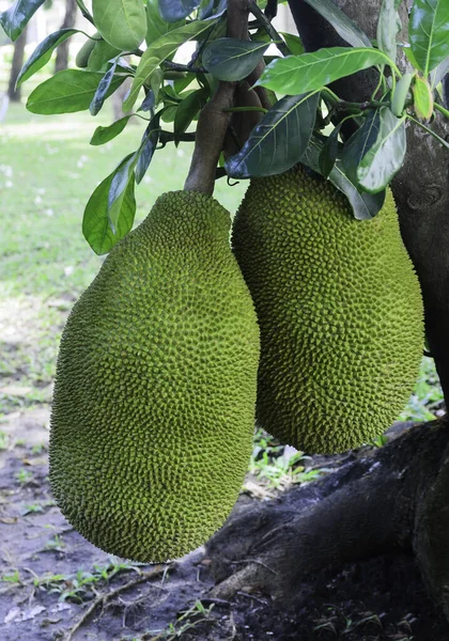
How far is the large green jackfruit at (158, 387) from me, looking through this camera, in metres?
1.354

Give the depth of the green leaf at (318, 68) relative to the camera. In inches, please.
48.6

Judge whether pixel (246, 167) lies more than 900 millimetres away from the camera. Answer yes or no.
Yes.

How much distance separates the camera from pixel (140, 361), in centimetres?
135.4

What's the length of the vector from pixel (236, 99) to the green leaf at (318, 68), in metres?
0.268

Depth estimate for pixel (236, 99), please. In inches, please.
58.7

